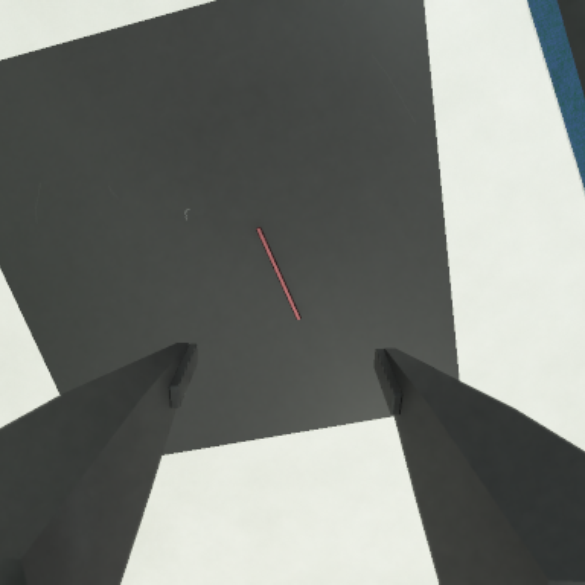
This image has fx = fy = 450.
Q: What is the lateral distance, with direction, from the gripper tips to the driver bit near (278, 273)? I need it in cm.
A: Roughly 0.6 cm left.
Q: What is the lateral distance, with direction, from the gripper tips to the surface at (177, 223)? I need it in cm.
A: Roughly 6.6 cm left.
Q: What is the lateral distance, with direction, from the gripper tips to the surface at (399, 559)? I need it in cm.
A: Roughly 9.4 cm right.
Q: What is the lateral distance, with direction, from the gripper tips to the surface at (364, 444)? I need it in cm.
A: Roughly 5.7 cm right.
